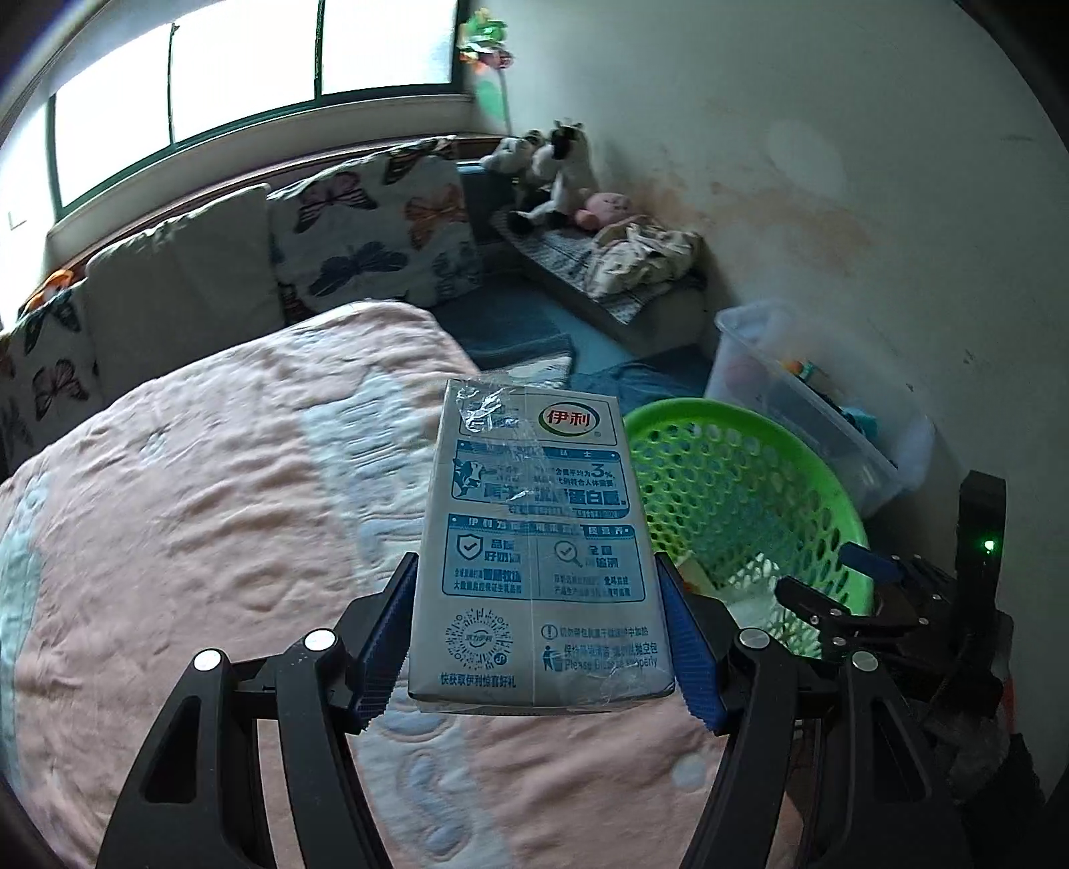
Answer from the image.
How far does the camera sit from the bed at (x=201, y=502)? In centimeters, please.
25.2 cm
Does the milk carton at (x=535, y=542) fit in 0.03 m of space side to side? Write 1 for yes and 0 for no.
0
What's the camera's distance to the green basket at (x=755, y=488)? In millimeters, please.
395 mm
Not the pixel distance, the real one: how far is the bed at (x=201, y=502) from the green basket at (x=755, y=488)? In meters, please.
0.527 m
